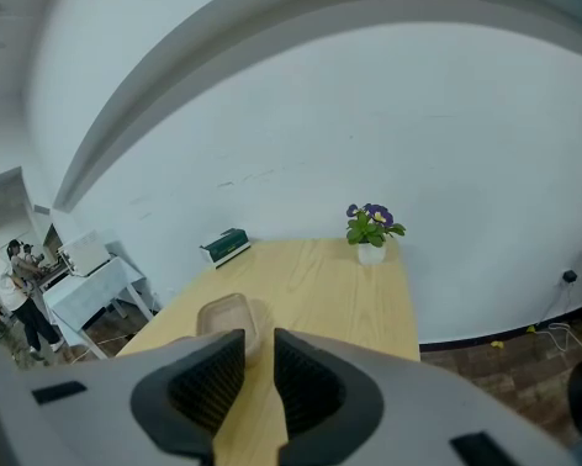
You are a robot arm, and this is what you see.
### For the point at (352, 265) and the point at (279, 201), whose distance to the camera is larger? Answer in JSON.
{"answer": "point at (279, 201)"}

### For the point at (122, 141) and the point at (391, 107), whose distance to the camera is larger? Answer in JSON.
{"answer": "point at (122, 141)"}

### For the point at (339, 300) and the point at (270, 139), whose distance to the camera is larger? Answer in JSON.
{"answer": "point at (270, 139)"}

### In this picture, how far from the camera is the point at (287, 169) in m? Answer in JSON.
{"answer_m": 0.579}

